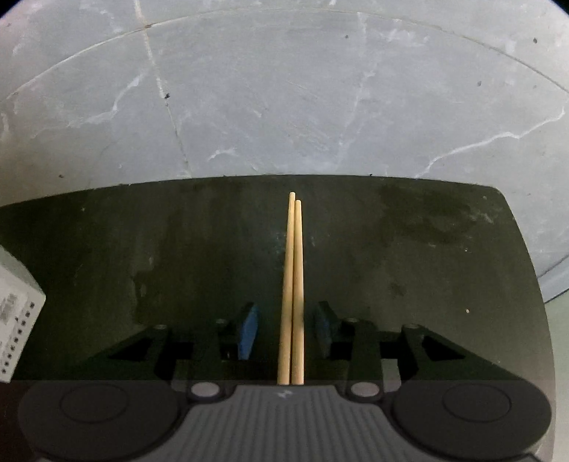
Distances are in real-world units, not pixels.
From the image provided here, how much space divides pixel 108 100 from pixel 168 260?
0.136 meters

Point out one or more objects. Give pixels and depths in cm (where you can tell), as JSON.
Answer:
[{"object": "black mat", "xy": [99, 247], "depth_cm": 20.4}, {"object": "white label", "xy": [7, 313]}]

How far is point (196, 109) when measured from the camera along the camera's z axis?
17.9 cm

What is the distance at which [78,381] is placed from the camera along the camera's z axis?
0.146 feet

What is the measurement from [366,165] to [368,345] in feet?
0.609

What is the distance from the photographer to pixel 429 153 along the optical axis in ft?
0.691

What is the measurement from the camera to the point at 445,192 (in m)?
0.230

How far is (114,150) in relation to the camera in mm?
203

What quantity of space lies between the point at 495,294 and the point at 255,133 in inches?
9.15

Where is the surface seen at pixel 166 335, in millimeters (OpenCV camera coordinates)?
(-38, 33, 78)

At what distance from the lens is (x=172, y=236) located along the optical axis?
0.684ft

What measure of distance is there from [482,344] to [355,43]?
22.3 centimetres

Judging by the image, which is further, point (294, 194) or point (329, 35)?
point (294, 194)

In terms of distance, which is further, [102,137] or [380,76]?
[102,137]

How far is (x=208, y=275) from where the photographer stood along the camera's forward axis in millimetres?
190

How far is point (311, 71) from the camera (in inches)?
6.12

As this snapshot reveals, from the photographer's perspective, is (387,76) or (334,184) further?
(334,184)

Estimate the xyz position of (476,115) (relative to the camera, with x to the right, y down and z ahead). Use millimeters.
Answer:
(157, -96, 168)
